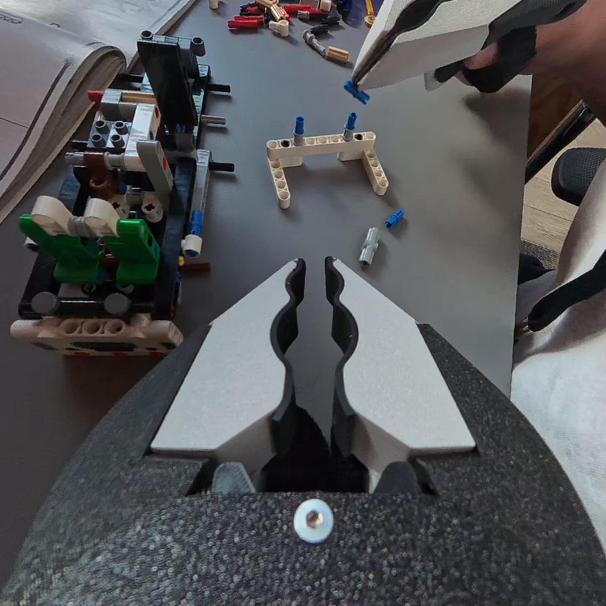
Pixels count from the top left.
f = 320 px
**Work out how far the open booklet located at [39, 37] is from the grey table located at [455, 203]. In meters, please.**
Close to 0.274 m.

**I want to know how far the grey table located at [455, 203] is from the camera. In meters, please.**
0.210 m.

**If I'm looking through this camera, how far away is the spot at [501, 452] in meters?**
Close to 0.062 m.

